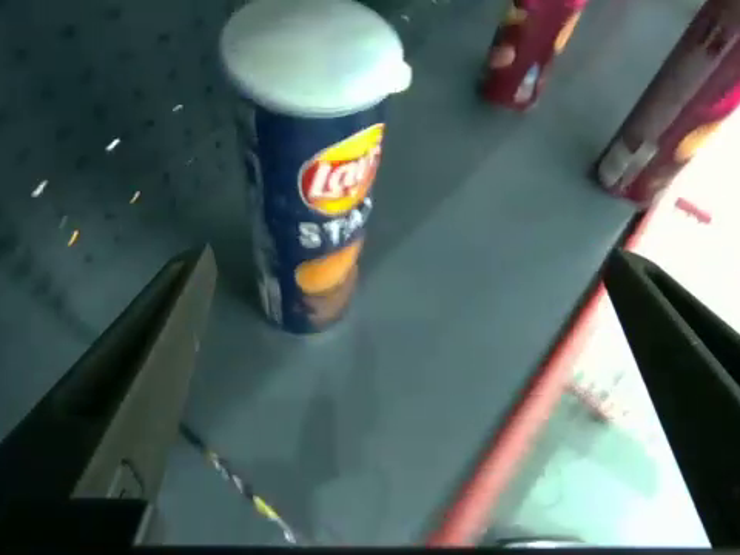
Prompt: Which of the two, the point at (53, 62) or the point at (307, 466), is further from the camera?
Response: The point at (307, 466).

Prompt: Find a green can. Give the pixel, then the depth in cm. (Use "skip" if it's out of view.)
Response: skip

Prompt: Give the pixel coordinates of the blue can. (Use "skip" if it's out of view.)
Response: (315, 184)

